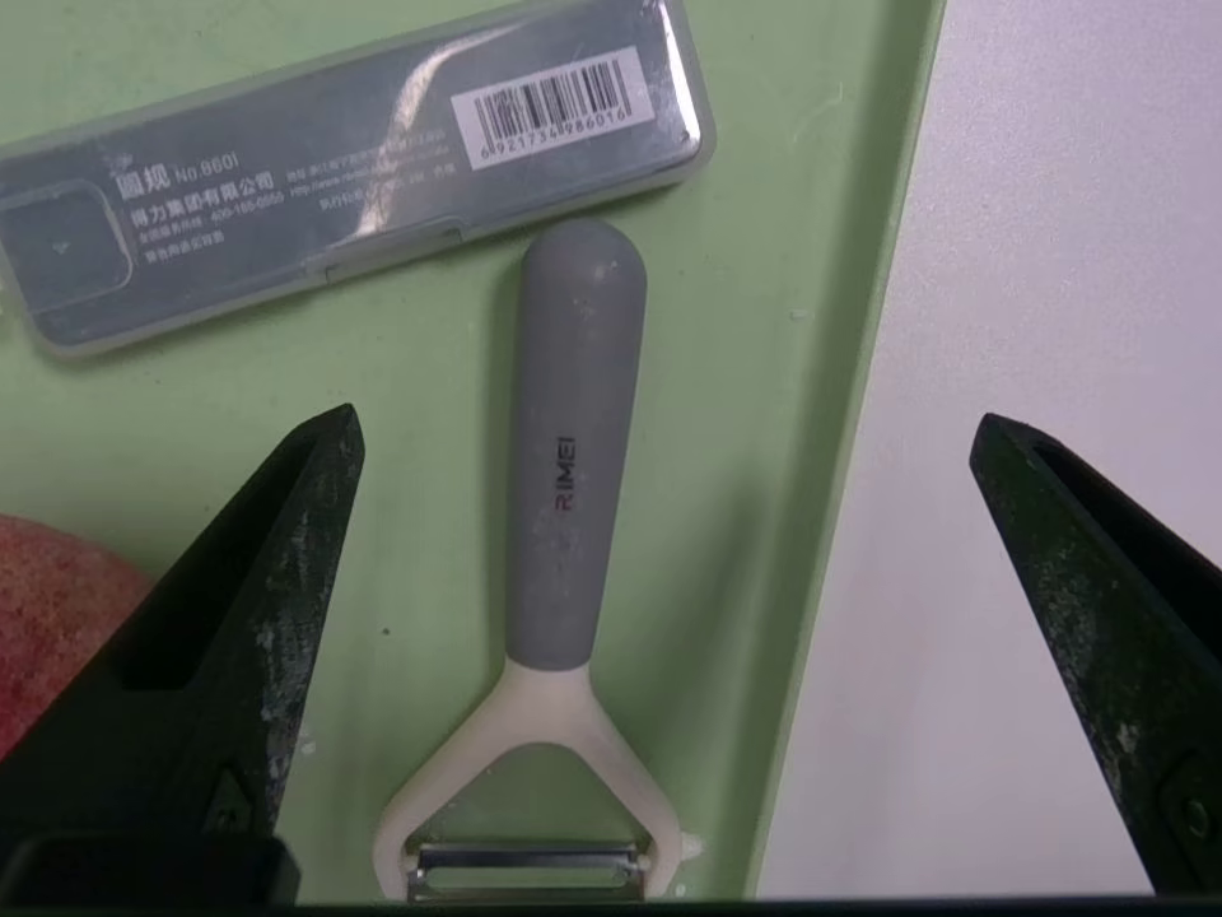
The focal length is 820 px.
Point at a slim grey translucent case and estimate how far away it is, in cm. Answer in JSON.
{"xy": [211, 201], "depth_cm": 14.1}
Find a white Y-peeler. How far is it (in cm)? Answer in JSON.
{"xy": [579, 322], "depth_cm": 14.4}
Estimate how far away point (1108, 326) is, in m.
0.180
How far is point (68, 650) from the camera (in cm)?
11.9
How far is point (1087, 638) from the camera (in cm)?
9.4
